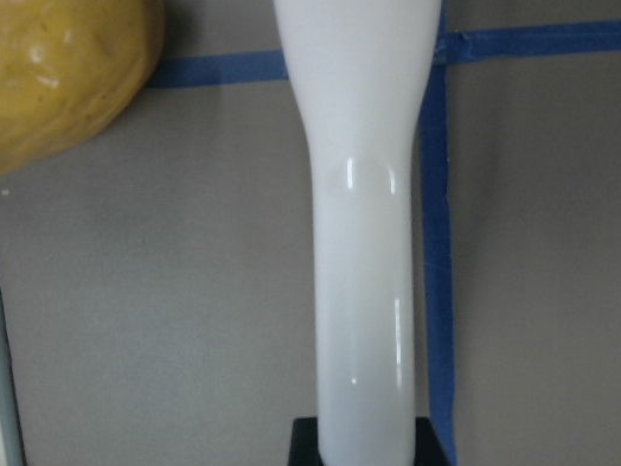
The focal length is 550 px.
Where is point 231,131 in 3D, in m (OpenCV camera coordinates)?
(-0.027, -0.035, 0.189)

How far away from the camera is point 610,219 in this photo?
189mm

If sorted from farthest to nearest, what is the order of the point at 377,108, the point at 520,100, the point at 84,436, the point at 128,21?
the point at 84,436, the point at 520,100, the point at 128,21, the point at 377,108

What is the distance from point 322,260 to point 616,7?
0.448ft

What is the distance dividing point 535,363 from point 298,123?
4.75 inches

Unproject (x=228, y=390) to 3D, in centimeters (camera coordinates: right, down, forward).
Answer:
(-3.0, 5.8, 20.2)

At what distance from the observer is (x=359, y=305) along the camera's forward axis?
123 mm

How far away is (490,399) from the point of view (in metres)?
0.199

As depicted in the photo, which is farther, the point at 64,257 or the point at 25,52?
the point at 64,257

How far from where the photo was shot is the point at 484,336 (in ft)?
0.641

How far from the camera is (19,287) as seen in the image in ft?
0.647

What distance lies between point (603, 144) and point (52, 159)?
0.188 m

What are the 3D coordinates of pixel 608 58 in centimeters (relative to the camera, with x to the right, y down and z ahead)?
(9.9, -5.8, 18.2)

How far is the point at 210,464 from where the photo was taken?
20.7 cm

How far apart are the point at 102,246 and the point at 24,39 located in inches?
3.15

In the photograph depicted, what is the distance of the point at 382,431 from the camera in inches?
4.84

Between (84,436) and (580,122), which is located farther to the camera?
(84,436)

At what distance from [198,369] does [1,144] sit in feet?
0.329

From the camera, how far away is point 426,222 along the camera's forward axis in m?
0.190

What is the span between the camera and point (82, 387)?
0.203m

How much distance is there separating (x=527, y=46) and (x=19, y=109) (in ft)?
0.505

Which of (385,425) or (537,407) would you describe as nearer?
(385,425)

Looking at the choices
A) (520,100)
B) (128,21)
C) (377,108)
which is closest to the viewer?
(377,108)
